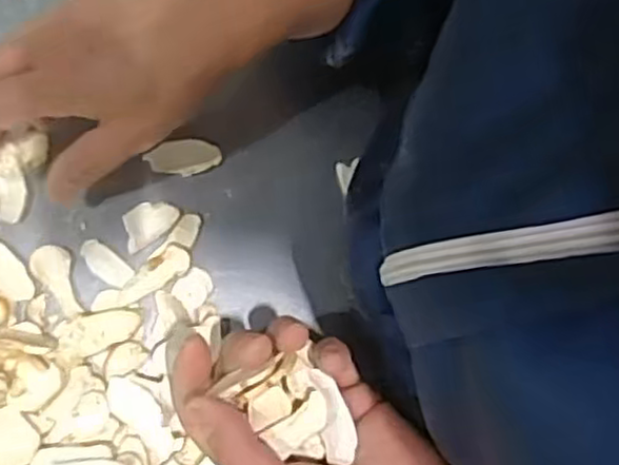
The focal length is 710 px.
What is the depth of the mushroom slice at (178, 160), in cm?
41.8
